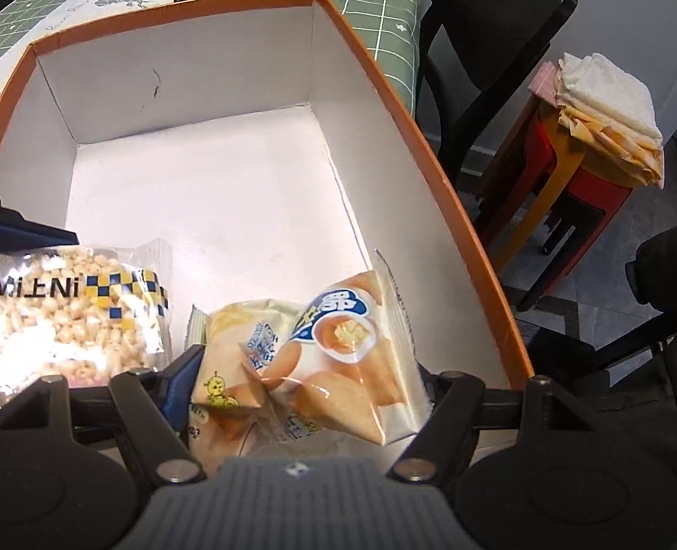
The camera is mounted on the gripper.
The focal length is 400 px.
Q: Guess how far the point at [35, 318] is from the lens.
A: 0.122 m
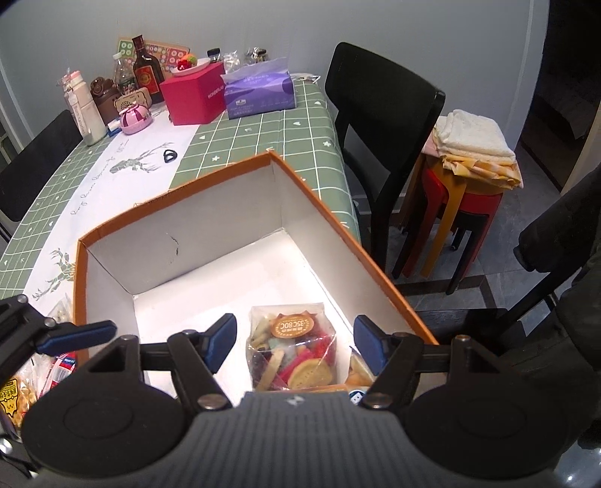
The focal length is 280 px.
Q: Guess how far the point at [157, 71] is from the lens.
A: 0.677 m
